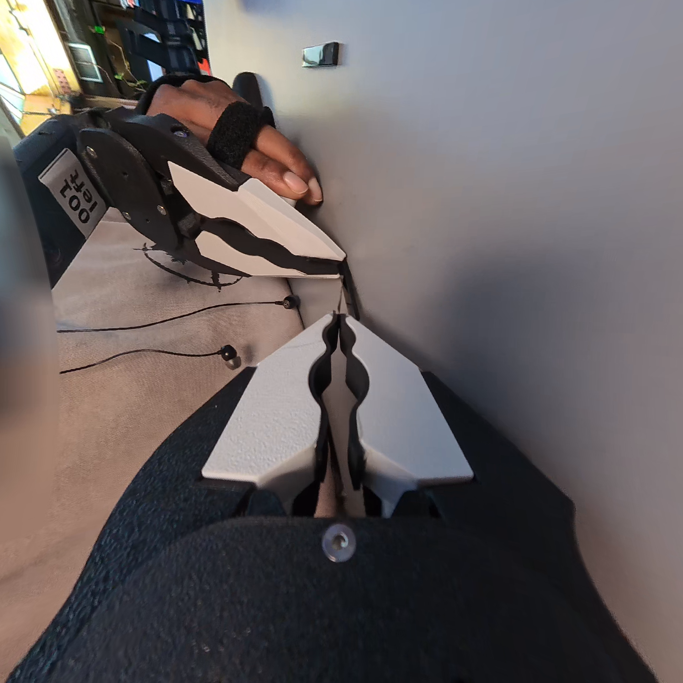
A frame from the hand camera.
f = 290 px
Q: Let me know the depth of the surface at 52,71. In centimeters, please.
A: approximately 451.6 centimeters
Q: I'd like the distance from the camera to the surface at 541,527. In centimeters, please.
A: approximately 5.5 centimeters
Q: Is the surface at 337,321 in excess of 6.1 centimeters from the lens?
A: yep
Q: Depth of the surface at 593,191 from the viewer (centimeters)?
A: approximately 6.0 centimeters
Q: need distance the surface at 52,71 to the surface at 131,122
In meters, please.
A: approximately 7.493 meters
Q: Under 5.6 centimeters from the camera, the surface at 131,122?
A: nope
